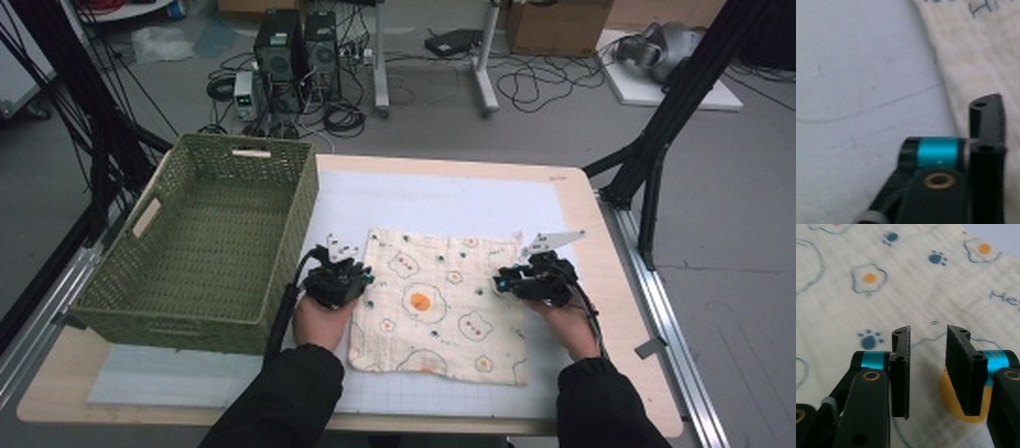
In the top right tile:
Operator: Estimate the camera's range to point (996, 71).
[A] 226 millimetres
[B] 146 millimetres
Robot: B
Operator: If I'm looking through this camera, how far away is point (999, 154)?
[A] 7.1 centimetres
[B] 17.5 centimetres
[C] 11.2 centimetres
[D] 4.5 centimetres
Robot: A
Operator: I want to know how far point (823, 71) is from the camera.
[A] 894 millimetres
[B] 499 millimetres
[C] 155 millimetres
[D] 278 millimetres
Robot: C
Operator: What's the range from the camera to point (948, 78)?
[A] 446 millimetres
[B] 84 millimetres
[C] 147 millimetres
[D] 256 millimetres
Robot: C
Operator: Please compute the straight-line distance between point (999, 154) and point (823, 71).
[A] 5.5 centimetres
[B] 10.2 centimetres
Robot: B
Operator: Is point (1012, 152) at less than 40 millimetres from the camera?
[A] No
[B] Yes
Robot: A
